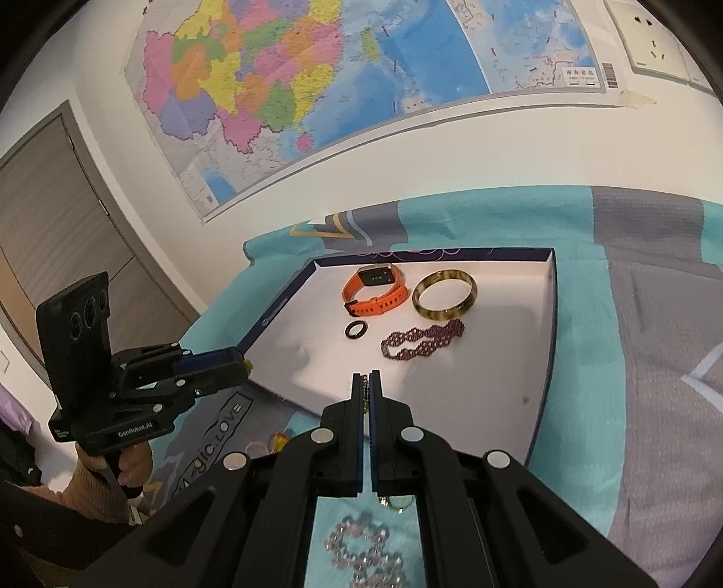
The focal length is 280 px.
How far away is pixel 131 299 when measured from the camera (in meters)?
1.030

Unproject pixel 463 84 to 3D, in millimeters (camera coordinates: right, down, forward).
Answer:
(108, -245, 208)

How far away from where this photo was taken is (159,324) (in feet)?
3.821

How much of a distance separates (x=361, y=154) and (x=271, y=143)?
175mm

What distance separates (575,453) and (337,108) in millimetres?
431

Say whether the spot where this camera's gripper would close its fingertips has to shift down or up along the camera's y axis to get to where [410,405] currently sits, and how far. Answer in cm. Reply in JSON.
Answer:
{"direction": "down", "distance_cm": 3.0}

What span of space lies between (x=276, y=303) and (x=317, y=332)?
76 mm

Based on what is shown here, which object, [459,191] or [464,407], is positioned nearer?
[464,407]

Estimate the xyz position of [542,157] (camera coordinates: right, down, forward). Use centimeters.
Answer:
(19.8, -17.2, 22.3)

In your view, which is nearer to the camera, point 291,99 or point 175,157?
point 291,99

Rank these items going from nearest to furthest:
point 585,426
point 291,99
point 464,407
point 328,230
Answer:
point 585,426, point 464,407, point 291,99, point 328,230

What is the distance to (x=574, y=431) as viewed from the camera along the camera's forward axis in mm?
119

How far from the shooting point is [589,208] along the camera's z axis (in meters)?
0.210

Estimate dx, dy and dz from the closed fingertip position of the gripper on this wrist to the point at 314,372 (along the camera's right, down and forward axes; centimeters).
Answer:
(-4.8, 2.0, 12.7)

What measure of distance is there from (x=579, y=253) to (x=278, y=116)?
0.444 metres

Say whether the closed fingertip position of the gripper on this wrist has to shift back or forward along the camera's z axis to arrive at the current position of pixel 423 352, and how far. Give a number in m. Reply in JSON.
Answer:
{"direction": "forward", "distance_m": 0.087}

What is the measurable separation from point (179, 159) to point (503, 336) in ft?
2.629

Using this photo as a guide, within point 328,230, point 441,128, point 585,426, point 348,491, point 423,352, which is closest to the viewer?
point 348,491

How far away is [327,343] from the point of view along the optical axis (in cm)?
27.9

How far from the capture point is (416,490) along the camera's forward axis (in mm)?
65

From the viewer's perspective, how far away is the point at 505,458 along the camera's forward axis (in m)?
0.063

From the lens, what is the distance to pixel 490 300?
224mm

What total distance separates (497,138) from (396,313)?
230 mm

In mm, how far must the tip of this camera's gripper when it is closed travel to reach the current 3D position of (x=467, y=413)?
82

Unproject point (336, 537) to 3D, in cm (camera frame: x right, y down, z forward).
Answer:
(-1.7, 14.5, 13.5)

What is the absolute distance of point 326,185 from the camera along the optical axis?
0.412 meters

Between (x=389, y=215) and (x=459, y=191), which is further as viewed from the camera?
(x=389, y=215)
